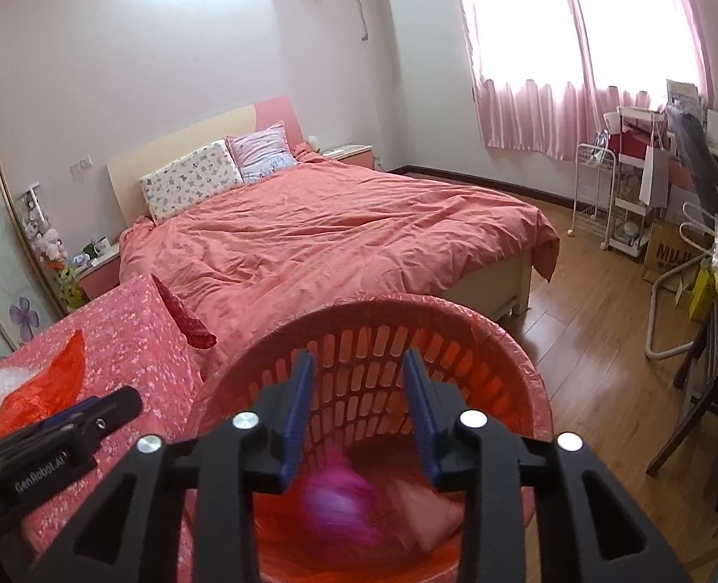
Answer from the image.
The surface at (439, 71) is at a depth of 2.28 meters.
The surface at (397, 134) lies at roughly 3.04 meters from the camera.
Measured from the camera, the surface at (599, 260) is 1.44 meters away.
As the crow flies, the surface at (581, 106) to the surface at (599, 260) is 0.98 meters.
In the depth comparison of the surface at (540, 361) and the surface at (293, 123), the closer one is the surface at (540, 361).
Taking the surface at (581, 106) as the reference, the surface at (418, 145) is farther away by 1.47 meters.
